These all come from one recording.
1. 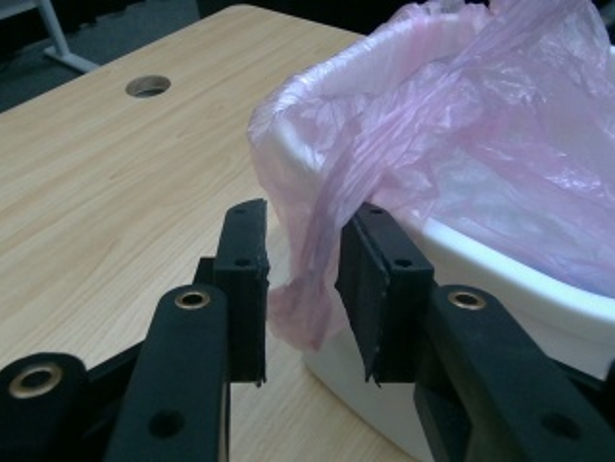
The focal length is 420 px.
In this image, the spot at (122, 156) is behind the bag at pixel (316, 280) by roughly 24.3 cm.
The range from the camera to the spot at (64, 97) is 42.6 cm.
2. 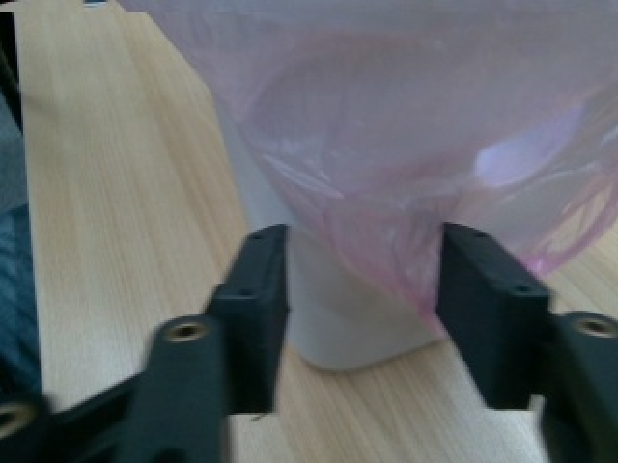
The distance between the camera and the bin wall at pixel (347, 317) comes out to 15.9 cm.
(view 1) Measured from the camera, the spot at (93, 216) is 30.7 cm away.
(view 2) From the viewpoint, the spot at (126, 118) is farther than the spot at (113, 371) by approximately 11.9 cm.
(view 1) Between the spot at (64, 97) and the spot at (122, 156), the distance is 14.3 cm.
